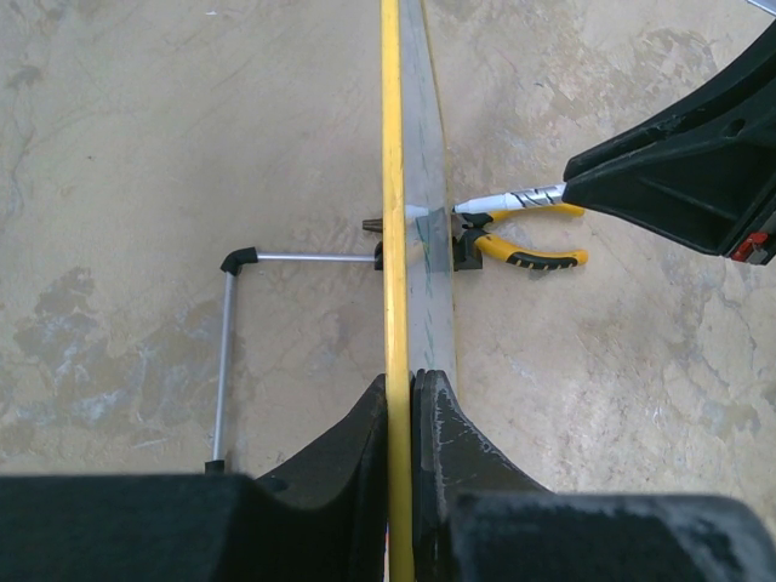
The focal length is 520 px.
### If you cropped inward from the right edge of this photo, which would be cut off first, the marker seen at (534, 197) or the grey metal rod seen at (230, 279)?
the marker

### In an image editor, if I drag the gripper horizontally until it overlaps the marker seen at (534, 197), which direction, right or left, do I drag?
right

